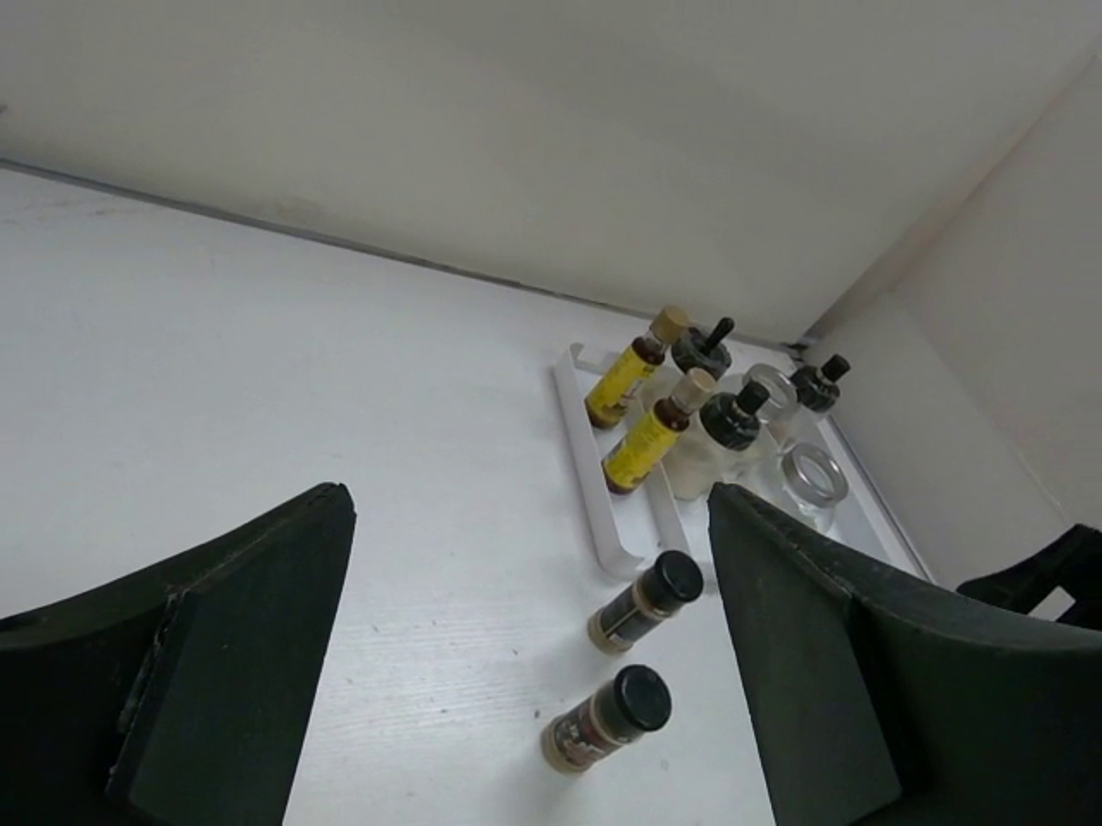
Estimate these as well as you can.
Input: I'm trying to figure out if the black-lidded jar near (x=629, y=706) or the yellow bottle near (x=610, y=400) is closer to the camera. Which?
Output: The nearer one is the black-lidded jar.
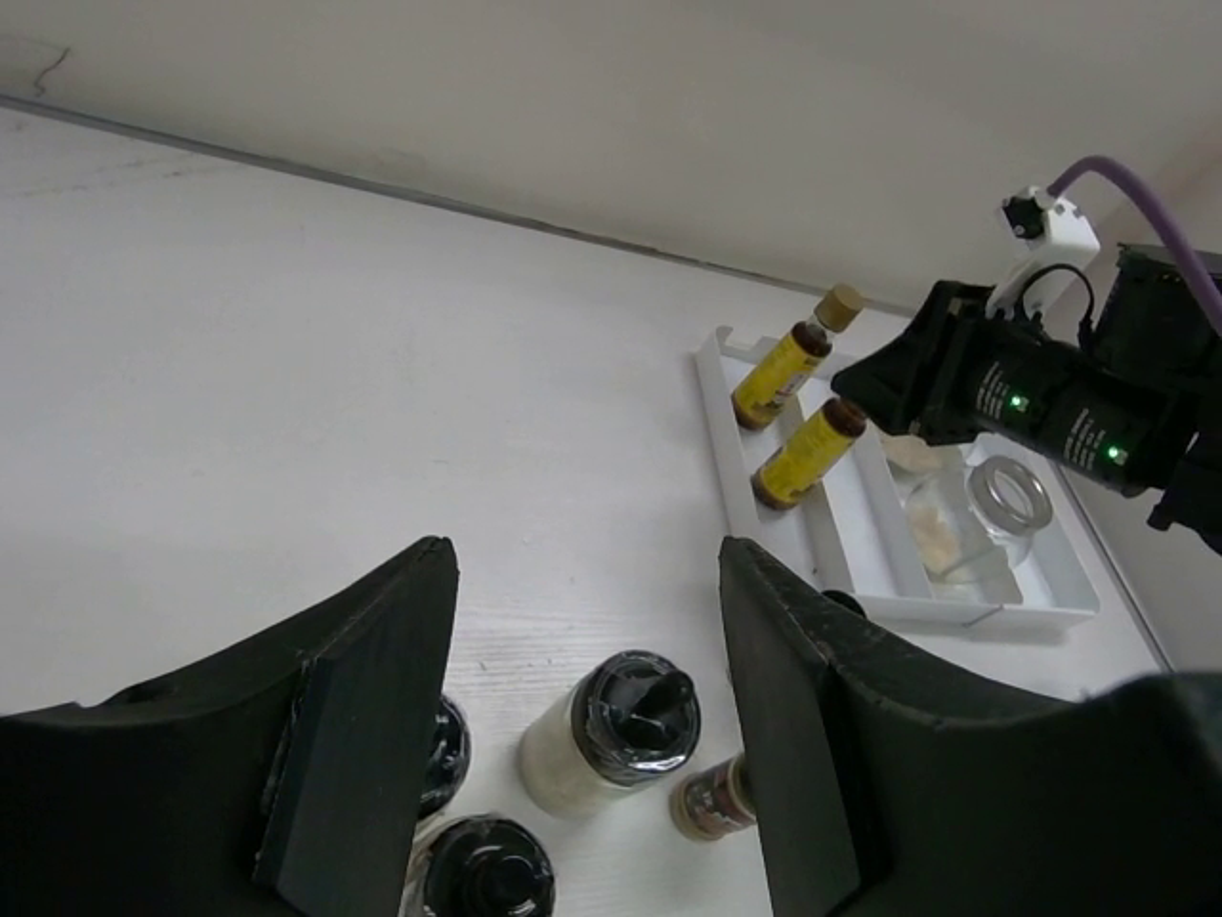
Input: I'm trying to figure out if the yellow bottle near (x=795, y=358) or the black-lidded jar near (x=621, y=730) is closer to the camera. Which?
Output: The nearer one is the black-lidded jar.
